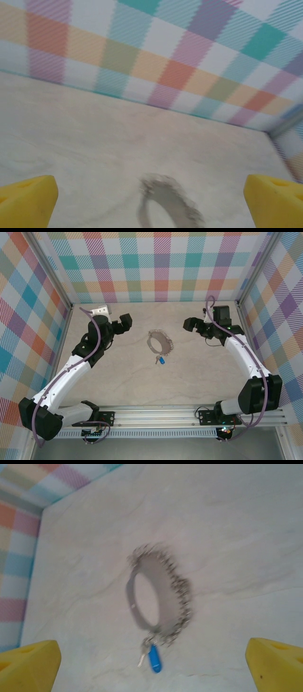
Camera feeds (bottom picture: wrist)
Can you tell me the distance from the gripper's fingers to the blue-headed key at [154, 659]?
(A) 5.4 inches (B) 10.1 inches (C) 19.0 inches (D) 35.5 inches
(B)

